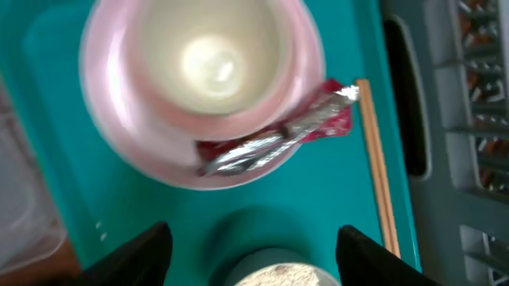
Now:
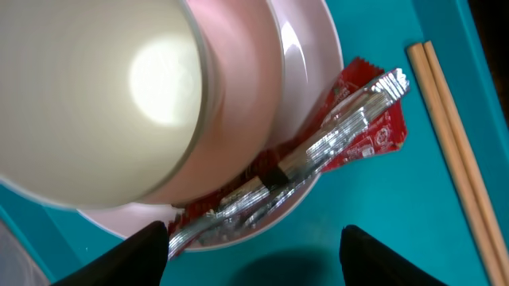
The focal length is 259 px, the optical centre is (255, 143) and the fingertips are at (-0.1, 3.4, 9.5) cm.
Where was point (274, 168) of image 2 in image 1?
[282, 127]
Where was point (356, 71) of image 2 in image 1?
[329, 85]
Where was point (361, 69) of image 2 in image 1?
[332, 84]
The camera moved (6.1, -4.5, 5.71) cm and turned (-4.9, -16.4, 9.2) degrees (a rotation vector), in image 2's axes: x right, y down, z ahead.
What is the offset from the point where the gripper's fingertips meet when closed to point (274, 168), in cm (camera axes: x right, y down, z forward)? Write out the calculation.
In image 1: (282, 127)
Lens distortion: small
With the camera's turn undone = (282, 127) rotated by (4.9, 16.4, -9.2) degrees = (357, 92)
Parallax in x = 357 - 274 = 83 px
Pixels from centre = 357 - 255 = 102 px
Depth = (focal length * move right - pixels from centre * move ahead) / parallax = (259 * 6.1 - 102 * 5.71) / 83 = (1579.9 - 582.42) / 83 = 997.48 / 83 = 12.0 cm
Right of the camera = (x - centre x) * depth / focal length = (274 - 255) * 12.0 / 259 = 0.9 cm
Down from the camera = (y - centre y) * depth / focal length = (168 - 143) * 12.0 / 259 = 1.2 cm
Offset = (right, down, depth) - fingertips = (0.9, 1.2, 12.0) - (-0.1, 3.4, 9.5) = (1.0, -2.2, 2.5) cm
Between the fingers? no
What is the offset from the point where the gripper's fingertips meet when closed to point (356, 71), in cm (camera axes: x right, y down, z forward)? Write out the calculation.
In image 1: (329, 85)
Lens distortion: small
With the camera's turn undone = (329, 85) rotated by (4.9, 16.4, -9.2) degrees = (408, 32)
Parallax in x = 408 - 356 = 52 px
Pixels from centre = 408 - 255 = 153 px
Depth = (focal length * move right - pixels from centre * move ahead) / parallax = (259 * 6.1 - 153 * 5.71) / 52 = (1579.9 - 873.63) / 52 = 706.27 / 52 = 13.6 cm
Right of the camera = (x - centre x) * depth / focal length = (356 - 255) * 13.6 / 259 = 5.3 cm
Down from the camera = (y - centre y) * depth / focal length = (71 - 143) * 13.6 / 259 = -3.8 cm
Offset = (right, down, depth) - fingertips = (5.3, -3.8, 13.6) - (-0.1, 3.4, 9.5) = (5.4, -7.2, 4.1) cm
Between the fingers? no
